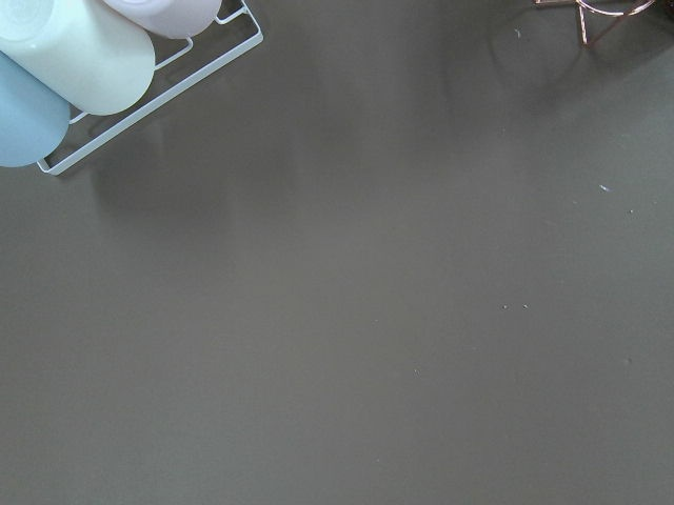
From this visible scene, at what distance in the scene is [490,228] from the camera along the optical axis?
427 mm

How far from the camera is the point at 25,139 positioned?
330 mm

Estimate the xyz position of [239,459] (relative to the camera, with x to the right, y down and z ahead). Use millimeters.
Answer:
(-85, 178, 428)

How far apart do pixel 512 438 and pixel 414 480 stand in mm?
92

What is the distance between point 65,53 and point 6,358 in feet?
0.934

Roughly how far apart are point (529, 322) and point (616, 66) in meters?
0.236

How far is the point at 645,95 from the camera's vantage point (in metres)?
0.425

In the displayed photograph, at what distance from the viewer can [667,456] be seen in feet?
1.380

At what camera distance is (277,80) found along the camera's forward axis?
0.432 meters

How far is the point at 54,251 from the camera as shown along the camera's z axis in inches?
17.05

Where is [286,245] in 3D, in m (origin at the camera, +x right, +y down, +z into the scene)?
(-0.044, -0.009, 0.430)

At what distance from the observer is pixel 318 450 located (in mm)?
427

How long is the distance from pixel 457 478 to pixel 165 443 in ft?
0.839

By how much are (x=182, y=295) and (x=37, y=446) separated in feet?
0.612

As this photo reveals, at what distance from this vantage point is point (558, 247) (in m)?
0.425

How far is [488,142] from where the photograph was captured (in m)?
0.428

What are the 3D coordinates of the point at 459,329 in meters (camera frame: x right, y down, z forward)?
(0.106, 0.065, 0.426)

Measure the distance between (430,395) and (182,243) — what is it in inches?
9.99
